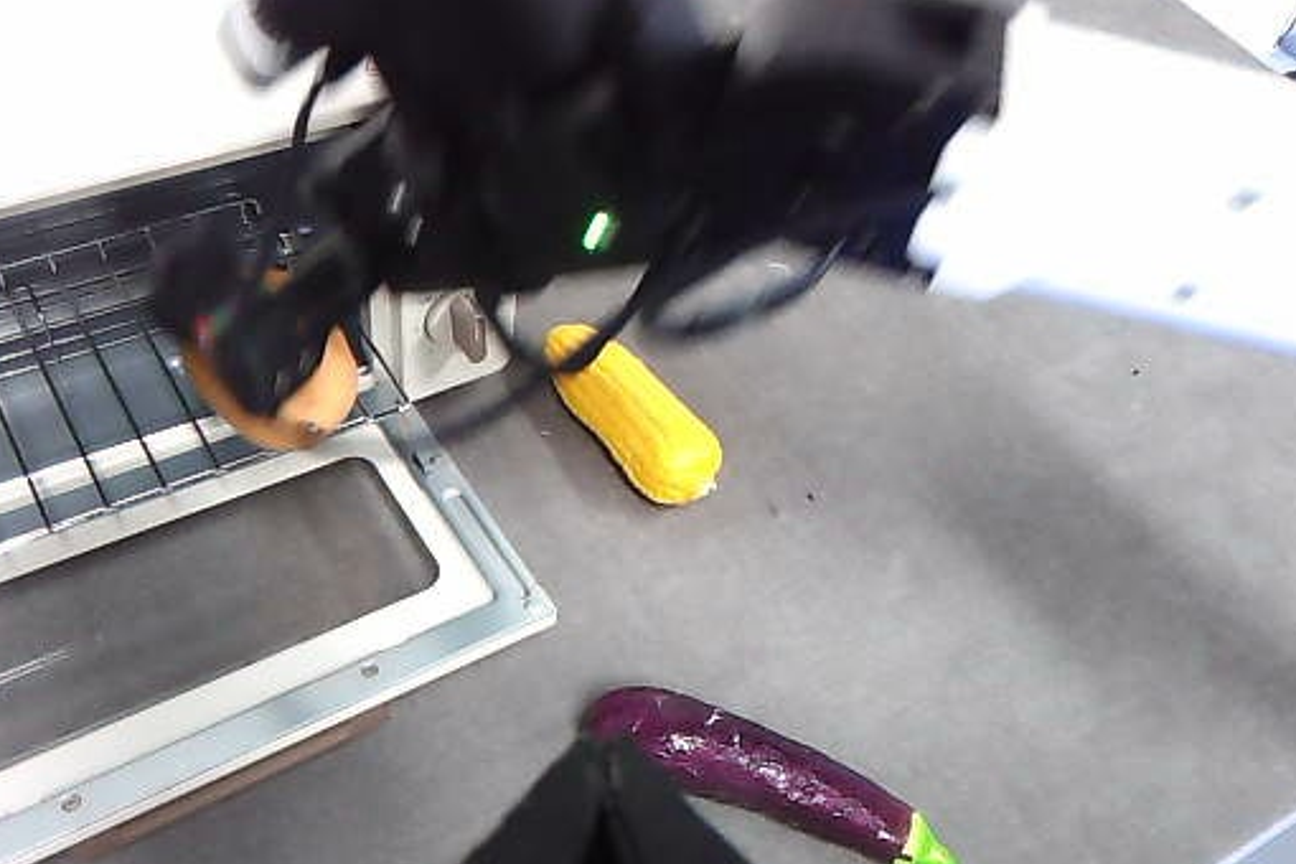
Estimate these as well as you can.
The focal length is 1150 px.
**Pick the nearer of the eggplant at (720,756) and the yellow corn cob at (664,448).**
the eggplant

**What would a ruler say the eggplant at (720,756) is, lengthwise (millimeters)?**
165 mm

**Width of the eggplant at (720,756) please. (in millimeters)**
34 mm

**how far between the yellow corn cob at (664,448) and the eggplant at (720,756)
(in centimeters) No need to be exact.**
17 cm

